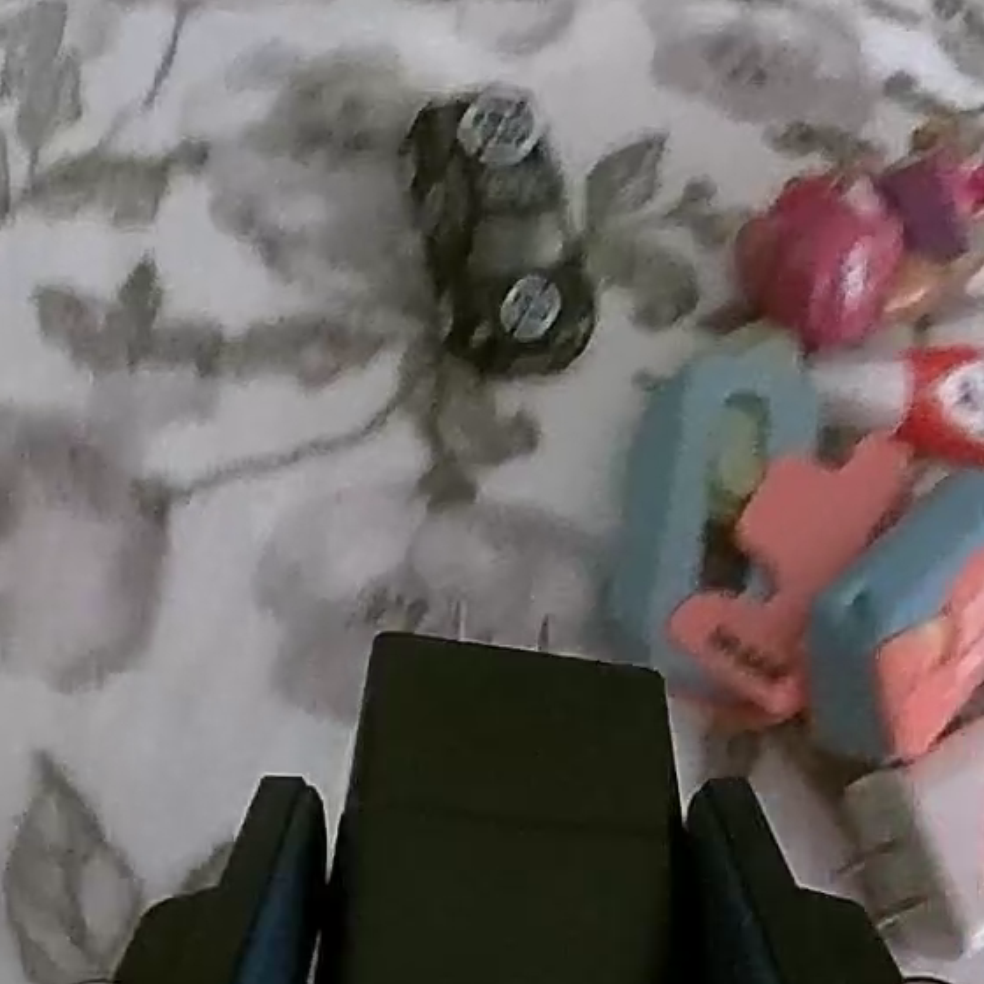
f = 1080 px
Quick check: width of the black toy car? Round it. -> 3 centimeters
Give the 3D distance separating the black toy car seen at (499, 229) and the black plug adapter seen at (499, 872). Round it. -> 15 centimeters
checking depth order, the black toy car or the white charger nearer the camera? -> the white charger
